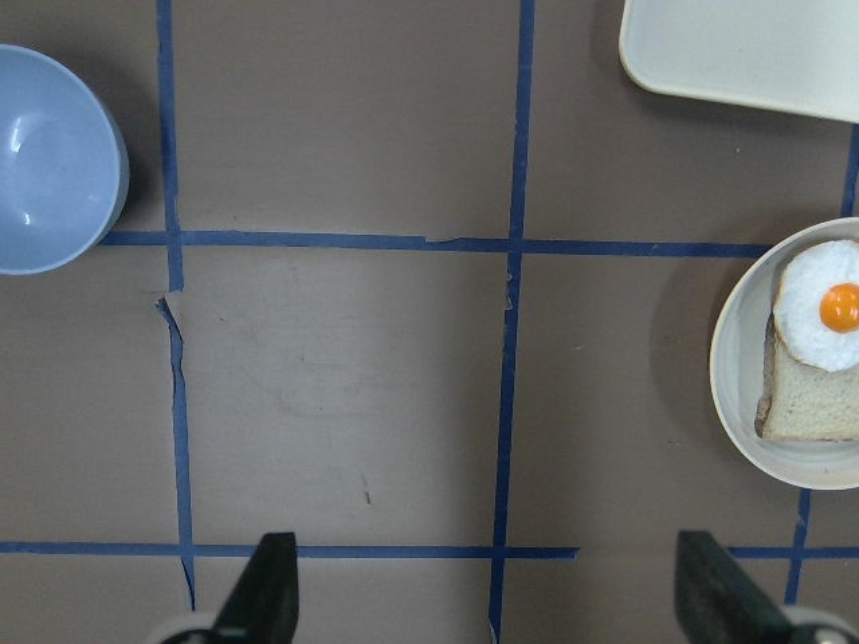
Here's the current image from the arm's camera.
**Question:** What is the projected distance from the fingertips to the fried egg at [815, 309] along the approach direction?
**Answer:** around 0.280 metres

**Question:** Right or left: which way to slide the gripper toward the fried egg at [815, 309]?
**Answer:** right

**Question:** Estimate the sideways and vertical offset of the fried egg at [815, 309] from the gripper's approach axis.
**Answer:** right 0.252 metres; up 0.037 metres

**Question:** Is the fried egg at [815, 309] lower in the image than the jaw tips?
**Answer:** no

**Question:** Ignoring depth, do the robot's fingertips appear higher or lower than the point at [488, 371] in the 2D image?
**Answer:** lower

